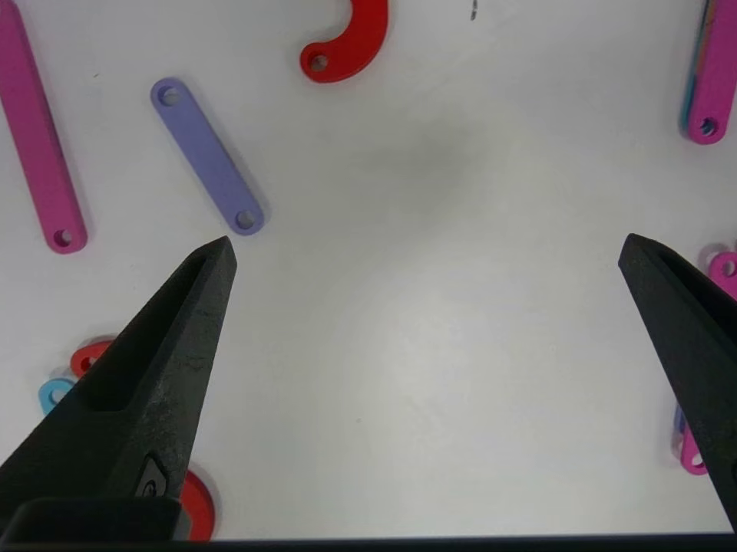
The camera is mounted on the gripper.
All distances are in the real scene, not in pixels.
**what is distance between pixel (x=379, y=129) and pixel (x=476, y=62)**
6.1 cm

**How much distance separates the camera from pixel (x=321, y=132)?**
26.0 cm

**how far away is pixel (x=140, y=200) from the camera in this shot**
26.6 cm

